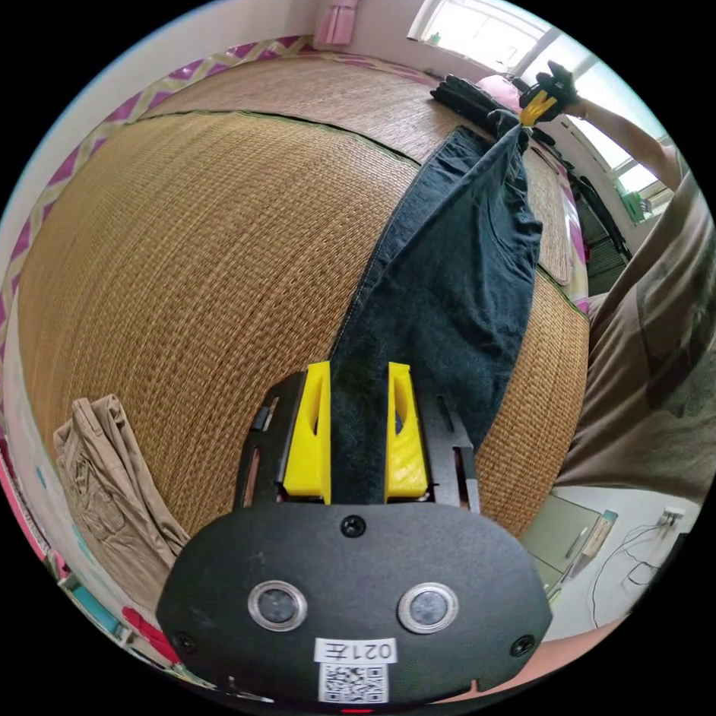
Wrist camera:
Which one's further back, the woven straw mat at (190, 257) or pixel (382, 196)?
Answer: Pixel (382, 196) is more distant.
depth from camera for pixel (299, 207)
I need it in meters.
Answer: 0.278 meters or so.
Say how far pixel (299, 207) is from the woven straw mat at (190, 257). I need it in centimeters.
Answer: Roughly 18.3 centimeters.
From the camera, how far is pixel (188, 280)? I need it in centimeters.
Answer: The camera is 24.0 centimeters from pixel (188, 280).
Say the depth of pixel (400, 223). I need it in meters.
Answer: Approximately 0.290 meters.
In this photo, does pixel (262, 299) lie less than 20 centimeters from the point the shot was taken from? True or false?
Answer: false
